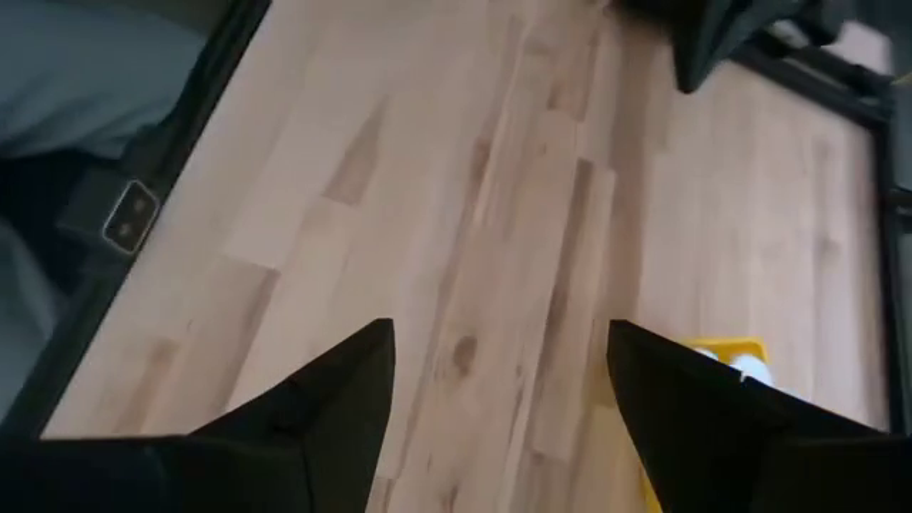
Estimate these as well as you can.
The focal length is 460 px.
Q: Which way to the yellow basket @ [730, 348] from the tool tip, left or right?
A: right
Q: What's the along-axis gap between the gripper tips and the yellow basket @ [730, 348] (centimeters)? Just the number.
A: 24.0
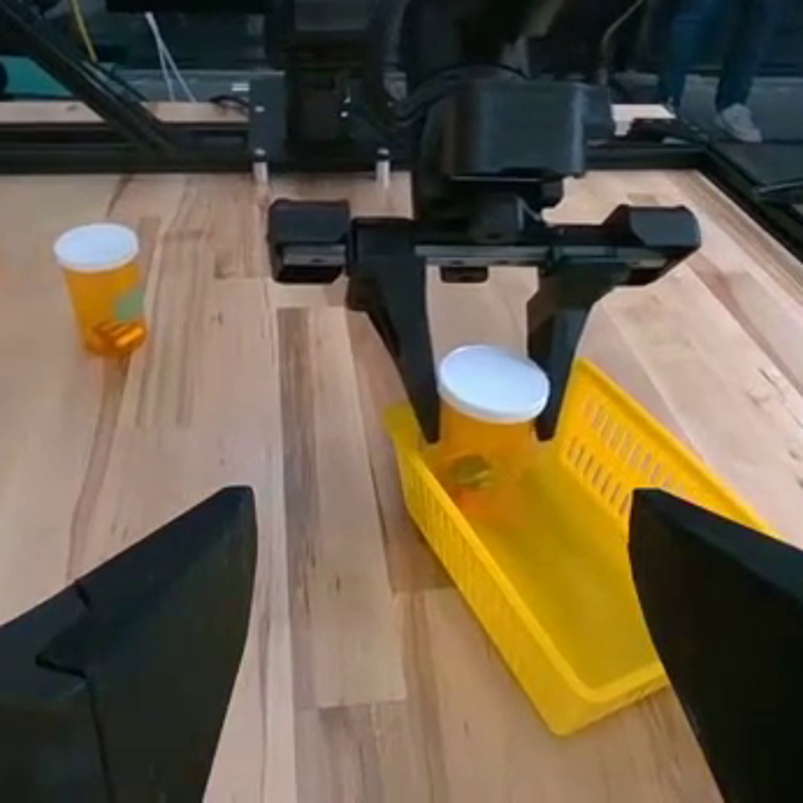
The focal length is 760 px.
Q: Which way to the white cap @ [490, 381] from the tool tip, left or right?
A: right
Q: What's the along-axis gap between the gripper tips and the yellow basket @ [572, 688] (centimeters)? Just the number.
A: 10.0
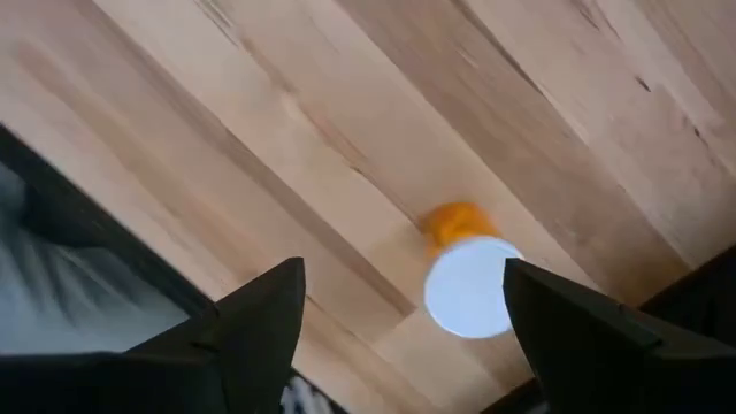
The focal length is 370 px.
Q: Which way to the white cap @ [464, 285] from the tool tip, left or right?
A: right
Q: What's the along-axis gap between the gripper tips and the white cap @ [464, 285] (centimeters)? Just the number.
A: 3.8
